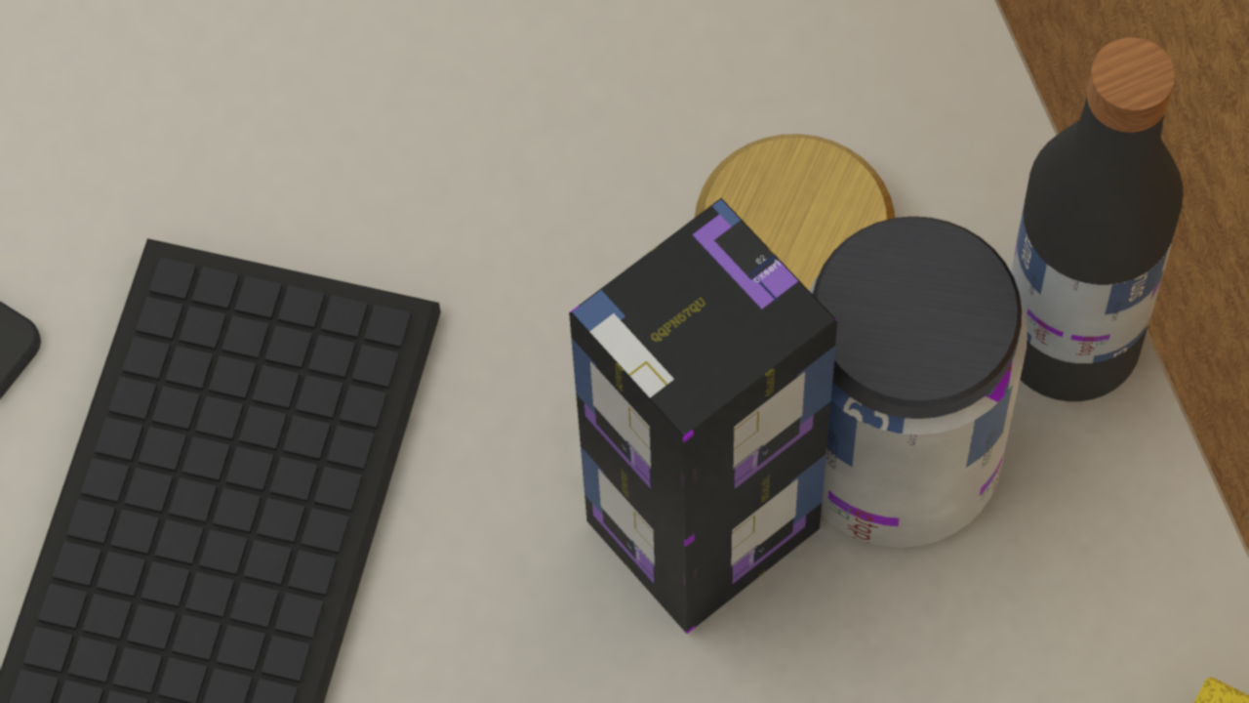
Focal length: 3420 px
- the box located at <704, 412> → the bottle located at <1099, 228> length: 19 cm
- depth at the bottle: 130 cm
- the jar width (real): 7 cm
